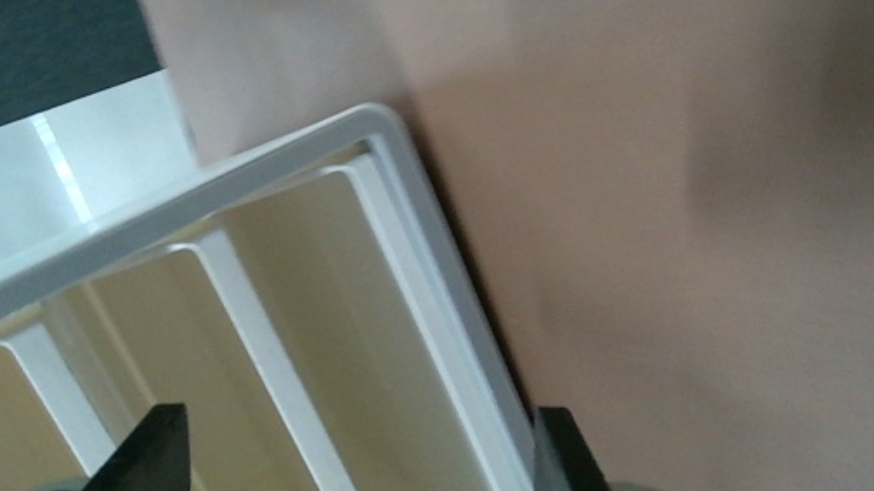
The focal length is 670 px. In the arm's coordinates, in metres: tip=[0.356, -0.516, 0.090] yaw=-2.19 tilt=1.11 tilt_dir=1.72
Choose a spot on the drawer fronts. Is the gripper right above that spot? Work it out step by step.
Drawer fronts: at (278, 346)
Going straight down, the gripper lands at: (631, 271)
Offset right in the image ~ -0.080 m
Offset up in the image ~ -0.060 m
Image right, in the arm's axes = (cos(yaw), sin(yaw)) = (cos(-2.19), sin(-2.19)) = (-0.580, -0.814)
Image up, in the arm's axes = (-sin(yaw), cos(yaw)) = (0.814, -0.580)
Move = offset right * image right + offset up * image up = -0.080 * (-0.580, -0.814) + (-0.060) * (0.814, -0.580) = (-0.002, 0.100) m
Target = tip + move = (0.356, -0.516) + (-0.002, 0.100) = (0.354, -0.416) m
Length of the move = sqrt((-0.002)**2 + 0.100**2) = 0.100 m
Lined up (within 0.02 m)? 0.100 >= 0.02, so no
